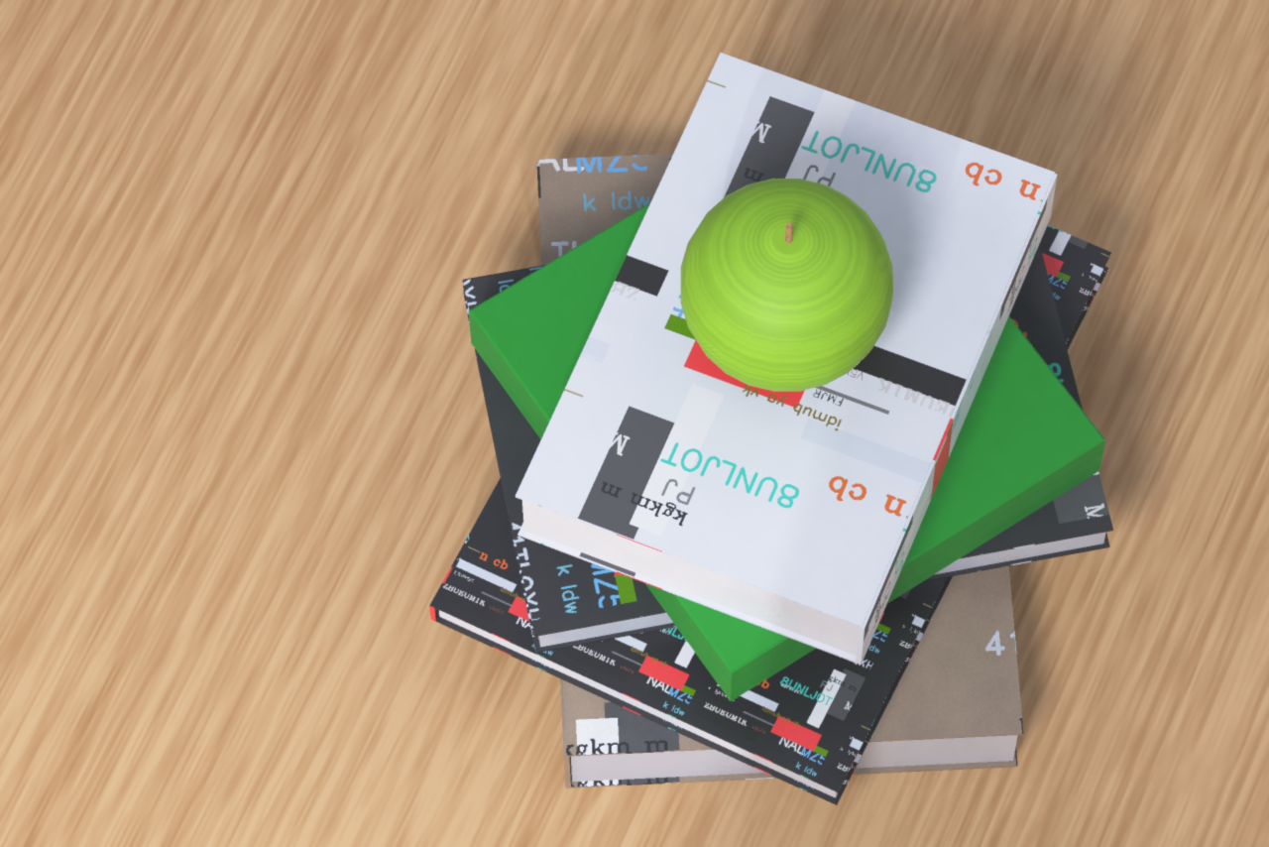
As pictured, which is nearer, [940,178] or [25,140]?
[940,178]

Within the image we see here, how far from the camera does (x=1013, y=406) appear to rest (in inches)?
67.37

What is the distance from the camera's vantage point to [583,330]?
1.72m

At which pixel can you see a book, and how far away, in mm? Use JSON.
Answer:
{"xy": [787, 465], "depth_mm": 1666}

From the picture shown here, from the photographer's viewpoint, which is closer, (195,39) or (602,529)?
(602,529)

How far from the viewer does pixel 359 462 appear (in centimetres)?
180.2

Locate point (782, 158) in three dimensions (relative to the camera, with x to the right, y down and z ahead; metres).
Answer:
(0.052, -0.092, 1.715)

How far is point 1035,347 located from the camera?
5.745ft

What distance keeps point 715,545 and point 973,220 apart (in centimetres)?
15.2

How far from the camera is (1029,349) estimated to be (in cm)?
172.0

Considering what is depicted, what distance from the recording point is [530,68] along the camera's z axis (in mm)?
1870

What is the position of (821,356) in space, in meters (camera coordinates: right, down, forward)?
(0.062, -0.022, 1.634)

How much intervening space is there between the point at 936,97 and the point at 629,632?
26.8cm

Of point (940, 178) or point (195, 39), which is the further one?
point (195, 39)

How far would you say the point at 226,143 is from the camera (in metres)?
1.86

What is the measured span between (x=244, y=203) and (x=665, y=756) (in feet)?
0.92

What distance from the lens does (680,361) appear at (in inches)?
66.23

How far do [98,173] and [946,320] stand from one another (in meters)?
0.35
